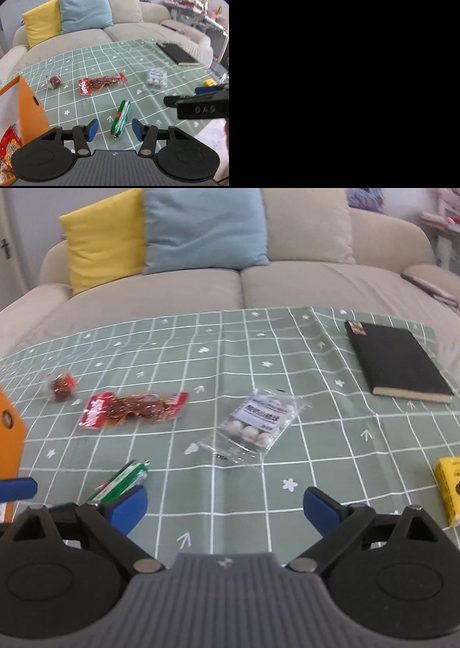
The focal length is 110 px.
[request] How far back from the lens is the red jerky packet near (99, 84)? Give it in cm. Leave out the unit.
[reply] 28.4
[request] How far does the camera sit from point (98, 145)? Give it in cm. Leave out the unit.
[reply] 19.0
[request] Give me the range from the camera to the small wrapped brown snack near (54, 81). Give it in cm. Leave out the unit.
[reply] 28.5
[request] The green sausage stick near (121, 116) is how far from the camera? Give it in cm. Leave out the unit.
[reply] 20.7
[request] What's the camera's distance to point (169, 45)? Give it in cm. Leave out the unit.
[reply] 47.1
[request] How far is the orange box near (28, 108) from where the picture was taken? Give it in cm. Leave out the unit.
[reply] 14.2
